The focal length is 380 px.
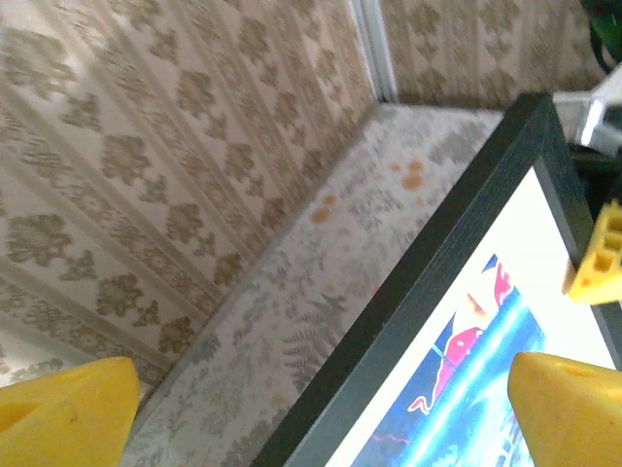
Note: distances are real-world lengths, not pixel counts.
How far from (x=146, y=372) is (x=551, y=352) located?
0.580 m

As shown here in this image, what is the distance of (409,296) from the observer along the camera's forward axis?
0.501 ft

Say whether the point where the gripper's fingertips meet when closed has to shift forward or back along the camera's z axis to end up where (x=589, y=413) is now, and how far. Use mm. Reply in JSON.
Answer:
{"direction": "back", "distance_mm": 27}

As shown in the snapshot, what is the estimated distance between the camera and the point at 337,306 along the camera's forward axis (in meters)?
0.590

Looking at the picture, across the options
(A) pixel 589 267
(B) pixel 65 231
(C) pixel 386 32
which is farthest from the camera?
(C) pixel 386 32

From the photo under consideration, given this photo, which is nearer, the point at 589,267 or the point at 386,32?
the point at 589,267

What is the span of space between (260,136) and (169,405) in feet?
1.522

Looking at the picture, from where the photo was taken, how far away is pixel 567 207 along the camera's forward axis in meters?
0.207

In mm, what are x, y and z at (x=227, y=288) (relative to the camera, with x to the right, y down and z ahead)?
(-160, 100, 699)

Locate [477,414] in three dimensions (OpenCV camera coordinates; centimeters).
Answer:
(9.0, 9.9, 20.6)

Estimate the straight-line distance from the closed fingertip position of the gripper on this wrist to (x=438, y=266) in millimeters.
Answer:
85

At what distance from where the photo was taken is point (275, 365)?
0.565 meters

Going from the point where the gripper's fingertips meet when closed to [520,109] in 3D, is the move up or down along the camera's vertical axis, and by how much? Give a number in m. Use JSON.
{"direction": "up", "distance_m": 0.093}

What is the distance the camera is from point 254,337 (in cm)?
60.9

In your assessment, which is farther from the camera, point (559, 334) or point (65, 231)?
point (65, 231)

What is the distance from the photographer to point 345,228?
68.6cm

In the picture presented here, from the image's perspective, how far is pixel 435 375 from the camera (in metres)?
0.177

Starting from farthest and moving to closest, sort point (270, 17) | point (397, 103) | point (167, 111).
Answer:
point (397, 103) → point (270, 17) → point (167, 111)

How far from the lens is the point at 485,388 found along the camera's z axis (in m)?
0.206

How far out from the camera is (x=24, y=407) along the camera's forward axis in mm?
71

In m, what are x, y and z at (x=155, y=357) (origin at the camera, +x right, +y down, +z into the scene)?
(-0.260, 0.201, 0.613)

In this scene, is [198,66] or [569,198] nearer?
[569,198]

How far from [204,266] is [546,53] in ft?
2.306

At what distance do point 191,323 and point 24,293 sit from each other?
26.1 cm

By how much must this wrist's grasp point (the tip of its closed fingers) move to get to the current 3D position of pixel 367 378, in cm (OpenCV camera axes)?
(1.9, 2.3, 5.6)

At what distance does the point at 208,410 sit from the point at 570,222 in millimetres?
529

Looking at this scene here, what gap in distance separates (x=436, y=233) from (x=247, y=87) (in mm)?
541
